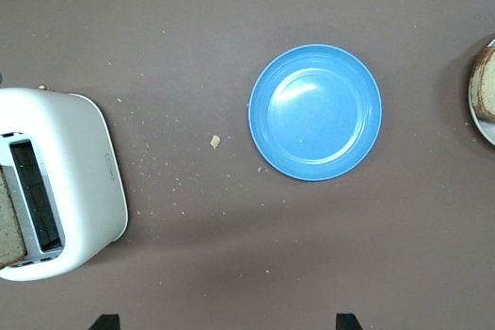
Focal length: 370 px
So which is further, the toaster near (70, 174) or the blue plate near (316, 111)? That's the blue plate.
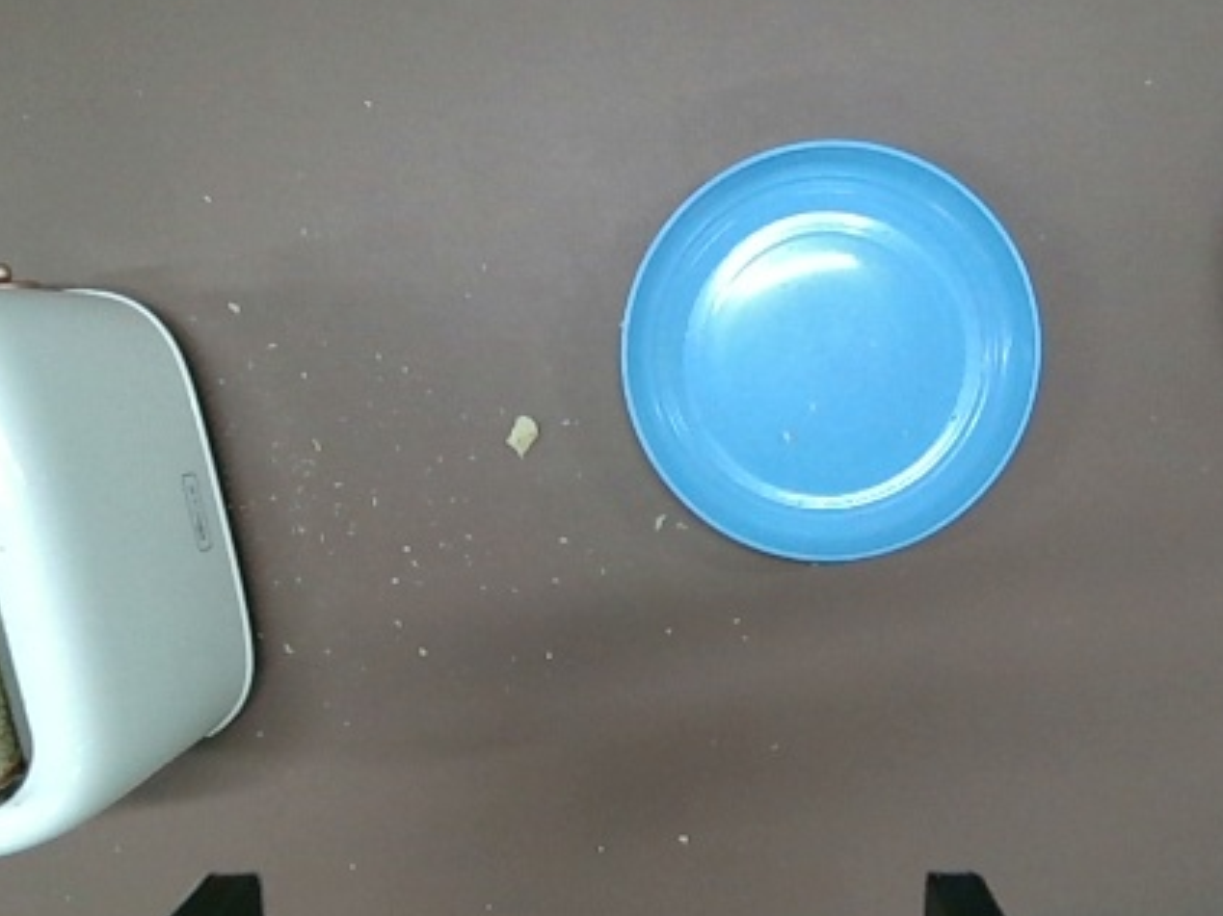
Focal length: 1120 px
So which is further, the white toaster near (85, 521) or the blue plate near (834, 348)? That's the blue plate.
